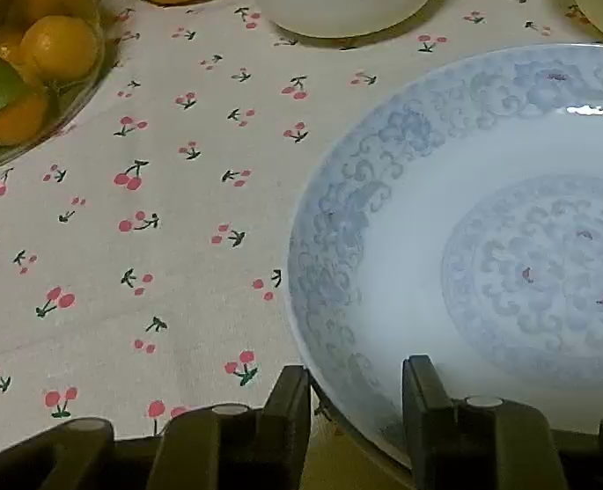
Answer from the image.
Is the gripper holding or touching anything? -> The gripper's jaws are open on either side of the plate's rim, and it doesn't appear to be holding anything.
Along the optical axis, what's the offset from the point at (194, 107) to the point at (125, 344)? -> roughly -8.4 centimeters
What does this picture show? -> A dark gripper is over a table with a cherry-print tablecloth, next to a pale plate with a blue floral pattern, with a clear bowl of orange fruit at the upper left and part of a pale dish at the top.
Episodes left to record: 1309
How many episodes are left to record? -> There are 1309 episodes left to record.
